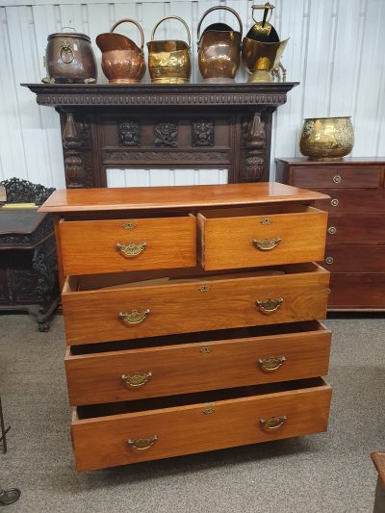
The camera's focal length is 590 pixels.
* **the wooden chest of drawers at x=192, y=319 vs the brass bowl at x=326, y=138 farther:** The brass bowl.
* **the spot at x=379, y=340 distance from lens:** 3.13 metres.
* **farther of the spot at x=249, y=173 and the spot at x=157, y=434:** The spot at x=249, y=173.
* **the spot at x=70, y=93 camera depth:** 2.98 metres.
